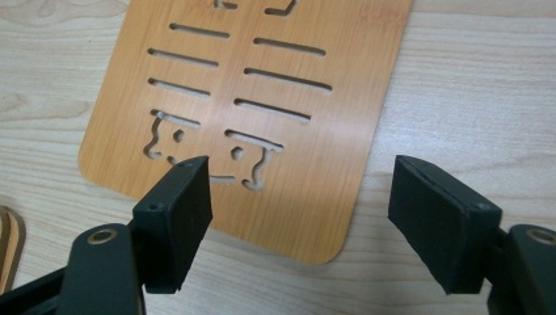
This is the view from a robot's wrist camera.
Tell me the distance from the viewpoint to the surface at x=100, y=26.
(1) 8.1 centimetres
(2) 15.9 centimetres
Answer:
(2)
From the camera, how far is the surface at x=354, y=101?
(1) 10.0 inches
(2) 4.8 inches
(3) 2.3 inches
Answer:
(2)
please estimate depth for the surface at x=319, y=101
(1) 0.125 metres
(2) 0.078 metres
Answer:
(1)
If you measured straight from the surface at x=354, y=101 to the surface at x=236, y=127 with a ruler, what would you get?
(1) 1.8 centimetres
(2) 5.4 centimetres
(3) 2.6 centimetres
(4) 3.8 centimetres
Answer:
(2)
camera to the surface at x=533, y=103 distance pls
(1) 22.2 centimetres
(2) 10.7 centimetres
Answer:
(2)
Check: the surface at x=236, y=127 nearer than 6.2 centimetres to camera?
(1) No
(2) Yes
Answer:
(1)
